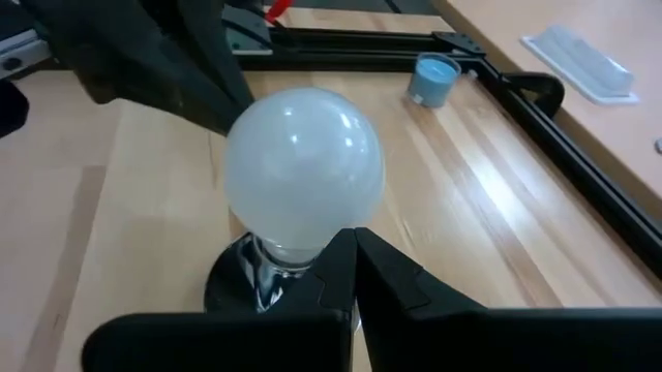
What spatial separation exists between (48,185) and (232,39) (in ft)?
0.738

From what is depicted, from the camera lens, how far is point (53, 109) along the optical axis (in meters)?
0.300

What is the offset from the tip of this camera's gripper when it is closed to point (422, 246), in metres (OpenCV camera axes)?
(0.062, 0.030, 0.151)

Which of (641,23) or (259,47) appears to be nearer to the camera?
(259,47)

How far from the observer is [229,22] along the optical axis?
366mm

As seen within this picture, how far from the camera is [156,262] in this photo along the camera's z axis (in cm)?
22.1

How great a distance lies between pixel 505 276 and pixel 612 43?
0.606m

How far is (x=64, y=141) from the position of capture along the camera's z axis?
278 millimetres

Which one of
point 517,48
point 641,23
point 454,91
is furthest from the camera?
point 641,23

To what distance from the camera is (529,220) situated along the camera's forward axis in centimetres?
29.4

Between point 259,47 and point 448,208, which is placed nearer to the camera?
point 448,208

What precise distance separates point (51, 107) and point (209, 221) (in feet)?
0.645

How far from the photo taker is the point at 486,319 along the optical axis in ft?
0.122

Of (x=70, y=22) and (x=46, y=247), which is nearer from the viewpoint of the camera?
(x=70, y=22)

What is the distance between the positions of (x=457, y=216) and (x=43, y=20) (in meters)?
0.281

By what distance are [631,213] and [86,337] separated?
42.0 cm

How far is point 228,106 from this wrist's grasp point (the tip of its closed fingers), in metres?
0.075

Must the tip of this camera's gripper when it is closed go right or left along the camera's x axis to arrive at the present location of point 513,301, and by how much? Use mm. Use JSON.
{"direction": "right", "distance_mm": 122}

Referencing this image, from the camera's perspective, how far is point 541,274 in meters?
0.259

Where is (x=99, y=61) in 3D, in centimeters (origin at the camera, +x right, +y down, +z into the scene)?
(-9.1, -4.8, 13.2)

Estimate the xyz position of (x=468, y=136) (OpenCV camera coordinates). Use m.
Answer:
(0.151, -0.051, 0.364)

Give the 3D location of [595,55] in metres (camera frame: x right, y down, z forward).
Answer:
(0.377, -0.182, 0.472)

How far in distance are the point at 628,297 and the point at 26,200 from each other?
1.482ft

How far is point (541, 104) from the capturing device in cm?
41.7

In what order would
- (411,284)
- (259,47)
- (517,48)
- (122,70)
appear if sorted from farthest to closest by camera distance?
(517,48) → (259,47) → (122,70) → (411,284)

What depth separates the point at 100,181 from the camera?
0.257 m

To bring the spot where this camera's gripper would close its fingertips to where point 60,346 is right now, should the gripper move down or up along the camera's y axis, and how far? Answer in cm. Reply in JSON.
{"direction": "down", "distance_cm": 7.0}
